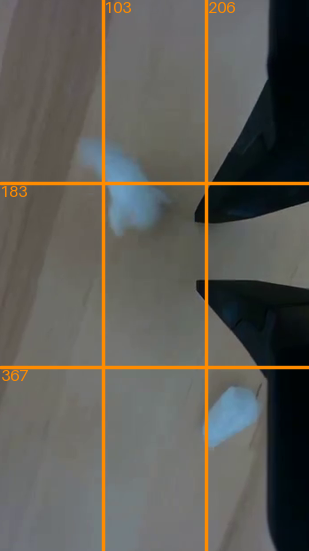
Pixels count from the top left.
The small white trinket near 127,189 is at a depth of 10.0 cm.
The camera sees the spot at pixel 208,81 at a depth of 10.0 cm.
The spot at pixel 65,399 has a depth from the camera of 10.8 cm.
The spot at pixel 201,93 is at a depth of 10.0 cm.
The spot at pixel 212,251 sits 11.0 cm from the camera.
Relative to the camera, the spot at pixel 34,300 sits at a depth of 10.0 cm.
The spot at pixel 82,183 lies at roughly 9.7 cm from the camera.
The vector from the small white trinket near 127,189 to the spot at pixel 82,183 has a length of 1.5 cm.
